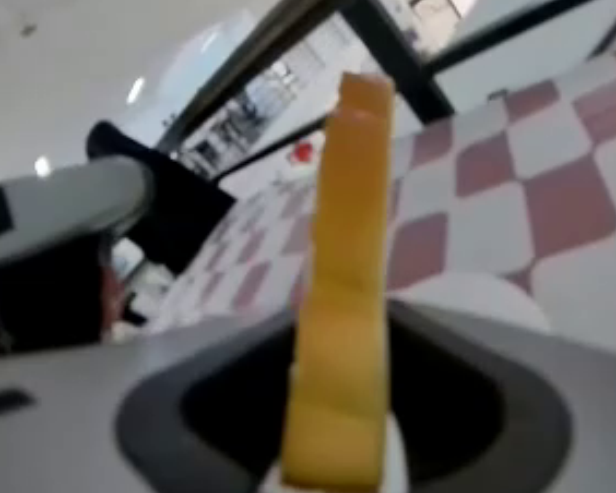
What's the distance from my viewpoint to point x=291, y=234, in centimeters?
roughly 51.0 centimeters
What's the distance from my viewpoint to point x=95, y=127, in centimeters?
roughly 76.2 centimeters
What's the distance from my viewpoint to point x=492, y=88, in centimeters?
roughly 159.8 centimeters
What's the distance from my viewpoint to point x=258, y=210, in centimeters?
roughly 68.8 centimeters
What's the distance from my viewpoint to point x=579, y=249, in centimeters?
roughly 17.9 centimeters
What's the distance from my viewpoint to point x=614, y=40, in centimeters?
roughly 98.0 centimeters
